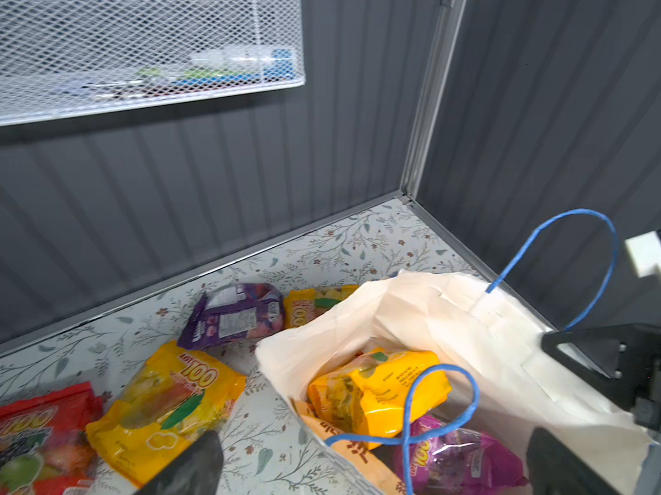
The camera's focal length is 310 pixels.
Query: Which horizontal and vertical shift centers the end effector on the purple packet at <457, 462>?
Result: right: 109mm; down: 288mm
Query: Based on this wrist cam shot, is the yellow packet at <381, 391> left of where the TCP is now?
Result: nope
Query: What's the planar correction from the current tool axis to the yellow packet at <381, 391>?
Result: right: 12mm; down: 191mm
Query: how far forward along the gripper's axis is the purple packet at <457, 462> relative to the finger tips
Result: 184mm
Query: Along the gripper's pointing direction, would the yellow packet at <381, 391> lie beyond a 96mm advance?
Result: yep
